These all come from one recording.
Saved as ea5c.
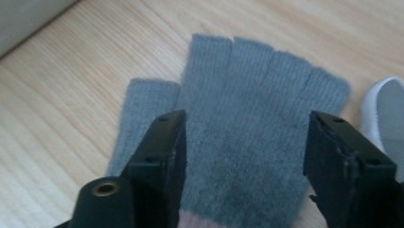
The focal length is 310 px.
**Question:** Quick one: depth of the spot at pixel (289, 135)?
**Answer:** 15.4 centimetres.

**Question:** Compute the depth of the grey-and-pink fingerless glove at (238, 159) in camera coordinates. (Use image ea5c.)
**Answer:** 14.9 centimetres.

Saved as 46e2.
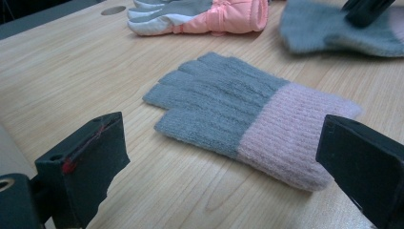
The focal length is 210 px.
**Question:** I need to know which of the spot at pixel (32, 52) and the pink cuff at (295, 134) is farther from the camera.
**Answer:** The spot at pixel (32, 52).

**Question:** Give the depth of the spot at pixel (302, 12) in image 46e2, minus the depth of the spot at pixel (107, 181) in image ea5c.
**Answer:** 15.9 centimetres.

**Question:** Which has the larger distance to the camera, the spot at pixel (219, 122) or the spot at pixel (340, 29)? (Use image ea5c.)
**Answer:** The spot at pixel (340, 29).

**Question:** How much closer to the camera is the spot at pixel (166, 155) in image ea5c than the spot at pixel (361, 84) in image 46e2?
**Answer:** 10.2 centimetres.

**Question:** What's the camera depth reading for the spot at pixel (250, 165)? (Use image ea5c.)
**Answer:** 14.7 centimetres.

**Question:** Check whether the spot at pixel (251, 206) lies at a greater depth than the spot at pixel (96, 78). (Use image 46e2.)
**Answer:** Nope.

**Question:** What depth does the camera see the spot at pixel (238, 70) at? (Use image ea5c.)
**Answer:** 17.4 centimetres.

